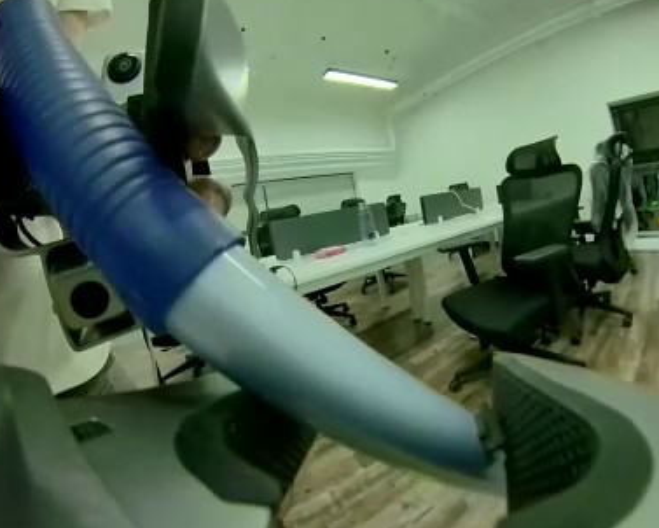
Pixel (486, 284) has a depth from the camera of 1.28 meters.
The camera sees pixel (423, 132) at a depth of 4.25 meters.
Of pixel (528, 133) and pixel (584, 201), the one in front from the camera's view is pixel (584, 201).
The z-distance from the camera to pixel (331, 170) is 4.84 meters.
